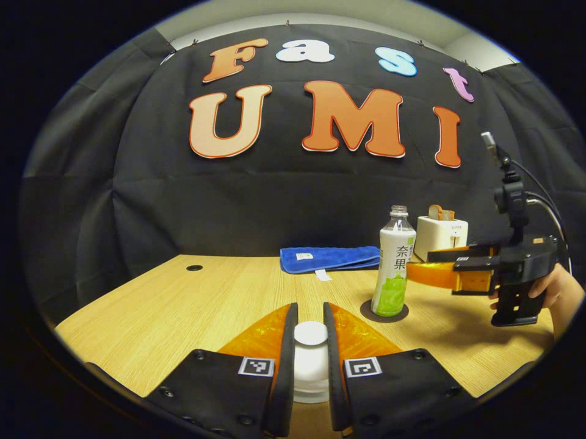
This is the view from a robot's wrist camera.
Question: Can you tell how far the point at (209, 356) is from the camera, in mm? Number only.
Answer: 66

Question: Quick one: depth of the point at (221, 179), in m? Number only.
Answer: 0.642

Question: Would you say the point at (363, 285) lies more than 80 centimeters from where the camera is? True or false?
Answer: false

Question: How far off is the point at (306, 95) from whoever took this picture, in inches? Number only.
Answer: 22.1

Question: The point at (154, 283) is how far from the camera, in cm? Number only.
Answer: 41.9

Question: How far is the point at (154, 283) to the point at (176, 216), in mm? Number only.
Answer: 326

